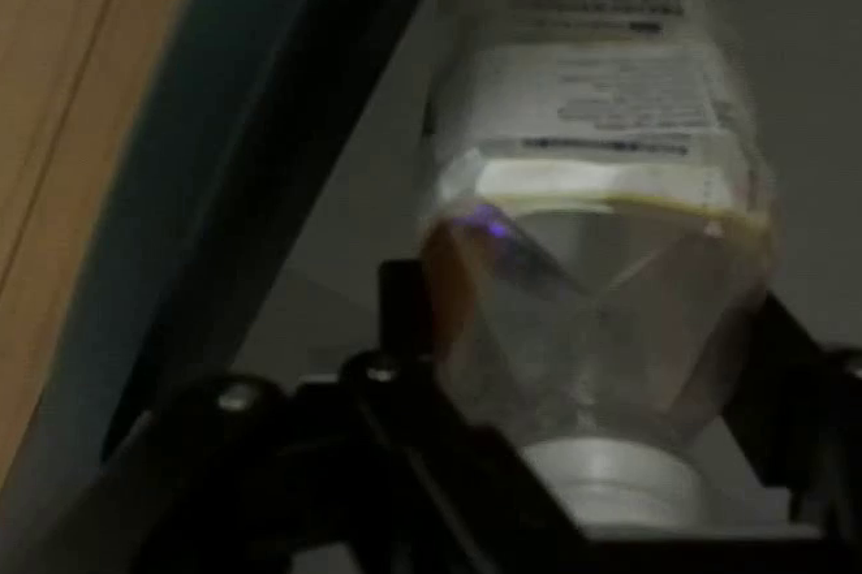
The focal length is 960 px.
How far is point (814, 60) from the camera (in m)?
0.415
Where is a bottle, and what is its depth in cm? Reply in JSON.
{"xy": [595, 210], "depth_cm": 13.6}
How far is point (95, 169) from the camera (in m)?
0.189
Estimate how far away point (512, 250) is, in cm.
13.9
